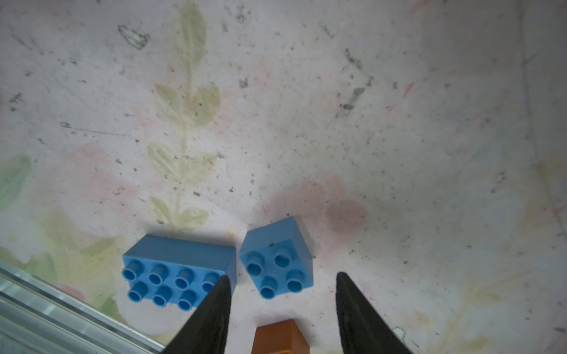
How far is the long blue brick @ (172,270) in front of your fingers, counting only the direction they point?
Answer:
Around 0.018m
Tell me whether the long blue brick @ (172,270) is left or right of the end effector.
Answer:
Left
